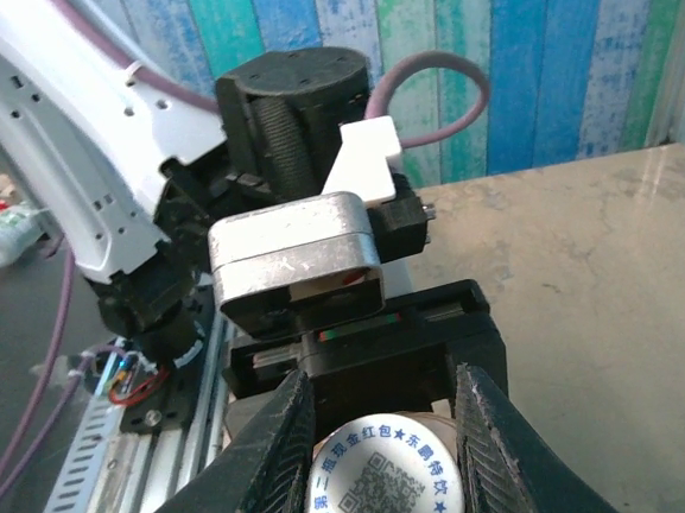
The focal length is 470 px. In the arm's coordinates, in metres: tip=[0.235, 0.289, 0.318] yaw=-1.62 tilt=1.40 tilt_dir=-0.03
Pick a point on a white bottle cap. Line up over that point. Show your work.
White bottle cap: at (384, 468)
Going straight down, the gripper lands: below the image
Error right in the image ≈ 0.000 m
Error up in the image ≈ -0.017 m (measured parallel to the ground, though from here the point appears above the landing spot)
Image right, in the arm's axes = (cos(yaw), sin(yaw)) = (cos(-1.62), sin(-1.62)) = (-0.049, -0.999)
Image up, in the arm's axes = (-sin(yaw), cos(yaw)) = (0.999, -0.049)
Move = error right × image right + error up × image up = 0.000 × (-0.049, -0.999) + (-0.017) × (0.999, -0.049) = (-0.017, 0.001) m
Target = tip + move = (0.235, 0.289) + (-0.017, 0.001) = (0.218, 0.290) m
Distance to move = √((-0.017)² + 0.001²) = 0.017 m
Lined up before moving (within 0.02 m)? 0.017 < 0.02, so yes
